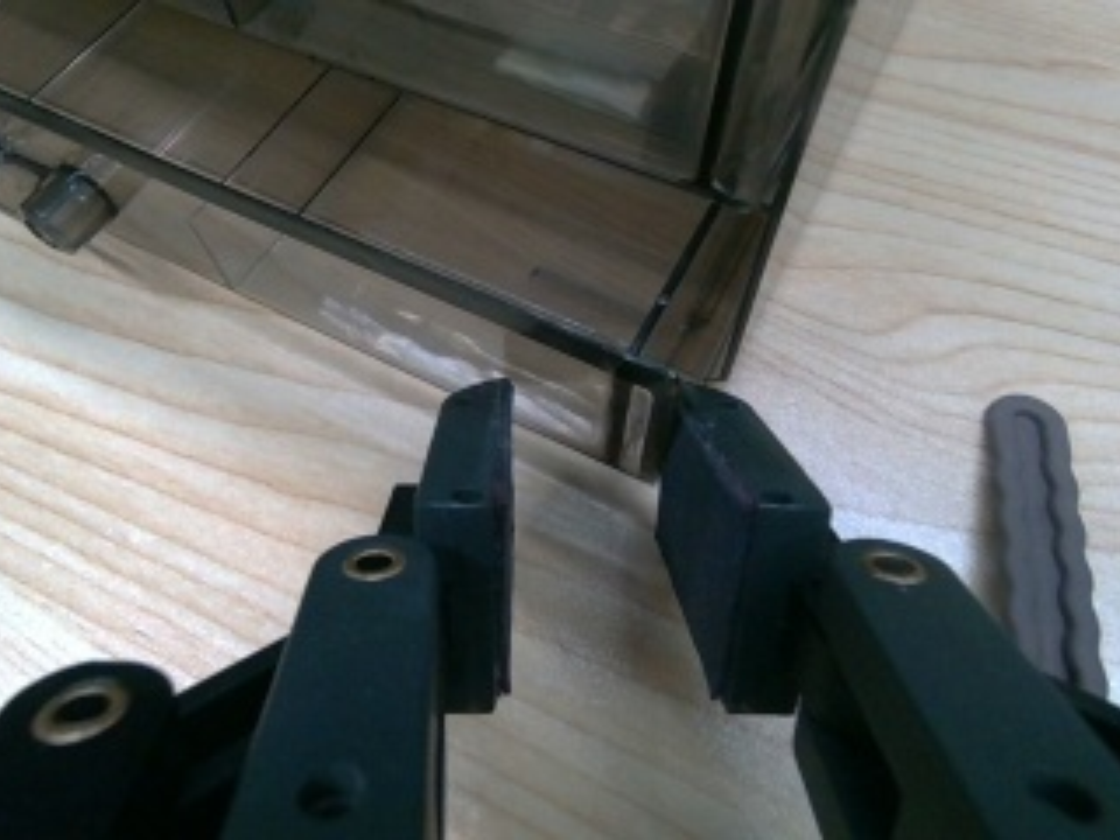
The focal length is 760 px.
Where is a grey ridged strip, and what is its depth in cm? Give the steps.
Pixel: (1051, 586)
Opposite edges: (1006, 553), (1082, 541)
Size in pixels = sqrt((1082 - 1006)^2 + (553 - 541)^2) = 77 px
Physical size ≈ 1.0 cm
Depth = focal length * physical size / size in pixels = 760 * 1.0 / 77 = 9.9 cm
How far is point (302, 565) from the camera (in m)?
0.11
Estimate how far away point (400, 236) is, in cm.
13.2
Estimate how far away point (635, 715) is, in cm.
10.2
